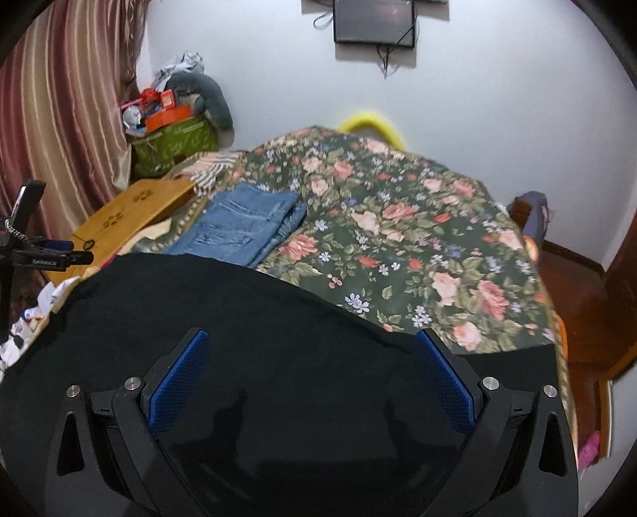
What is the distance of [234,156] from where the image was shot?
0.883 m

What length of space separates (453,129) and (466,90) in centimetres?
23.9

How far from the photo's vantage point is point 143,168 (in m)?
1.271

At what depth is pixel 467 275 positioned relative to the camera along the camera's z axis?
277 millimetres

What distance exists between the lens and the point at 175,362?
81mm

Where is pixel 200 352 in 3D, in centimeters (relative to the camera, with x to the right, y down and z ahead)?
(-5.1, 4.0, 9.8)

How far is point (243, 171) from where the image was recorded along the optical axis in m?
0.552

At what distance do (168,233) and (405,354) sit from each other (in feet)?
1.620

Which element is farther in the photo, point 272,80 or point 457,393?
point 272,80

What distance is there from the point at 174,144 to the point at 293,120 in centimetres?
72.1

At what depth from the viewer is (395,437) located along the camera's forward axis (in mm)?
126

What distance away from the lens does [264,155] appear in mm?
573

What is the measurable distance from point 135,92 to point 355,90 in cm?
166.2

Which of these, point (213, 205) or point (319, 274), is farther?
point (213, 205)

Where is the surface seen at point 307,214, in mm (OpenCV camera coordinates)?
(-8, -91, 439)

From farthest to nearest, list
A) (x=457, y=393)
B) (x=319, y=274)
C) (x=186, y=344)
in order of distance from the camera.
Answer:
(x=319, y=274)
(x=186, y=344)
(x=457, y=393)

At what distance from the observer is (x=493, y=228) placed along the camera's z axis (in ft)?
1.084
